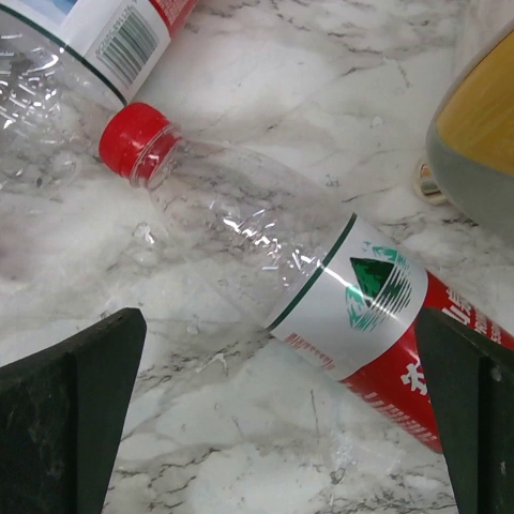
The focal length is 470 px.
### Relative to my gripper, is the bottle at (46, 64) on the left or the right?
left

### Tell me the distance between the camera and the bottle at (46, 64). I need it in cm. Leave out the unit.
17.3

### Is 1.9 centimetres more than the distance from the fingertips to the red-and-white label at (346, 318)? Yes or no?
no

